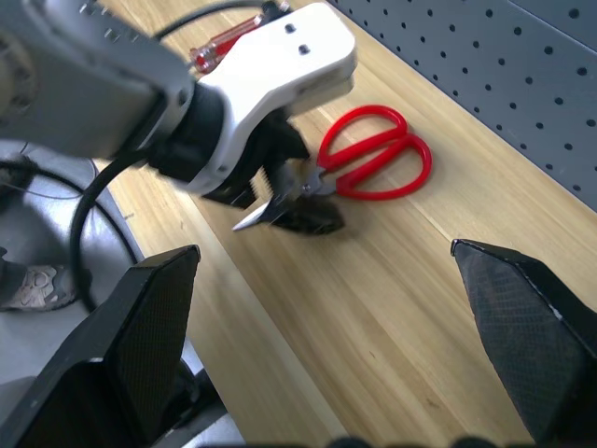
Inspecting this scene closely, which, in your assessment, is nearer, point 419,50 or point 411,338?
point 411,338

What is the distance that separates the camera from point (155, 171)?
7.11 inches

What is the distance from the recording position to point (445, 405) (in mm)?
226

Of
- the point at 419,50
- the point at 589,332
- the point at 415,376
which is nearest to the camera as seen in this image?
the point at 589,332

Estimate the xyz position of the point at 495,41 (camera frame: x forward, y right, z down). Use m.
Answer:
(0.250, 0.139, -0.127)

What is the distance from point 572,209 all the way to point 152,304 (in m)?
0.300

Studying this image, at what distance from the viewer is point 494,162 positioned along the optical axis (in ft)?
0.931

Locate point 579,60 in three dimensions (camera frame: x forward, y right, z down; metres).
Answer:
(0.212, 0.168, -0.097)

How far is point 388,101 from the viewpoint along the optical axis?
0.320m

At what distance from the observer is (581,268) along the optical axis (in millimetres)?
247

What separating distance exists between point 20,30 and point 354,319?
226 millimetres

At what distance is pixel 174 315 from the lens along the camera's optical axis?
0.083m

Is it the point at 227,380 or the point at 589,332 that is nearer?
the point at 589,332

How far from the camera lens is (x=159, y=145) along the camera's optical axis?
171mm

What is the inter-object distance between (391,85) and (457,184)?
0.112 meters

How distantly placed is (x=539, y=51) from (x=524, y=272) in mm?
223

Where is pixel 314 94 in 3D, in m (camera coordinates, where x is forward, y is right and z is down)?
(0.184, 0.011, -0.065)

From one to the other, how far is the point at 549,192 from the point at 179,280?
28.6cm

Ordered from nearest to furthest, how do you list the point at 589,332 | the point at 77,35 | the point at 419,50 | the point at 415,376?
the point at 589,332
the point at 77,35
the point at 415,376
the point at 419,50

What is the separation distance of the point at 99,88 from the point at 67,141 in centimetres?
2.7

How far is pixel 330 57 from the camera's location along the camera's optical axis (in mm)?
170

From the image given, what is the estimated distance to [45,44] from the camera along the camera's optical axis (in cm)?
12.3

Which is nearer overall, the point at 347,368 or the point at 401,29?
the point at 347,368
